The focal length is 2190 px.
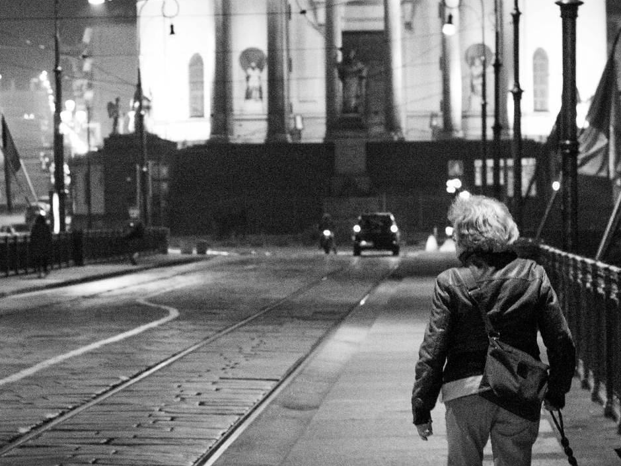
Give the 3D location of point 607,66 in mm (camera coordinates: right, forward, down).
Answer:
(5022, 37138, -2816)

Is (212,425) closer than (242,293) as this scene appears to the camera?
Yes

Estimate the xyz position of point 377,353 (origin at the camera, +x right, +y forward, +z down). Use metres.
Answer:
(0.83, 27.19, 1.49)

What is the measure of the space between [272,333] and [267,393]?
10345mm

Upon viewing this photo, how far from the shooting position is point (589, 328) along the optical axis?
21.3 metres

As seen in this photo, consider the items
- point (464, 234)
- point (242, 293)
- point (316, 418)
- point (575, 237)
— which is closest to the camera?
point (464, 234)

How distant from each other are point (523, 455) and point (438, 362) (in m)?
0.55

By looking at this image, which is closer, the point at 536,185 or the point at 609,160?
the point at 609,160

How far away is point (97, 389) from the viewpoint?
21.2m

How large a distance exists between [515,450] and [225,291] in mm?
37714

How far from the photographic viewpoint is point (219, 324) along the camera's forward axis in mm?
33602

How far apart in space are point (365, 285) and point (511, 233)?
4105 centimetres

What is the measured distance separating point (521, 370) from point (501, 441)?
336 mm

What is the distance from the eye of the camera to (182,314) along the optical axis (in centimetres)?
3690

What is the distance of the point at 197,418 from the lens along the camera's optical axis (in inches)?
729

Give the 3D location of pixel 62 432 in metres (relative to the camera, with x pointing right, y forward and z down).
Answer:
(-1.93, 17.02, 1.56)

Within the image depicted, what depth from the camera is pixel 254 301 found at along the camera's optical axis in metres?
42.3

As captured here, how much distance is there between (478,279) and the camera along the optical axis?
9608mm

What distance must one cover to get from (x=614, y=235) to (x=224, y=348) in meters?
5.35

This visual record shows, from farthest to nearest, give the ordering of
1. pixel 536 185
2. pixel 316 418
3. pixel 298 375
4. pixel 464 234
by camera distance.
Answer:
pixel 536 185
pixel 298 375
pixel 316 418
pixel 464 234

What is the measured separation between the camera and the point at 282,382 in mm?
22596

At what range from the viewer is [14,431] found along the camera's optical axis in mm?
17057

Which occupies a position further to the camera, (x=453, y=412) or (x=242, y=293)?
(x=242, y=293)
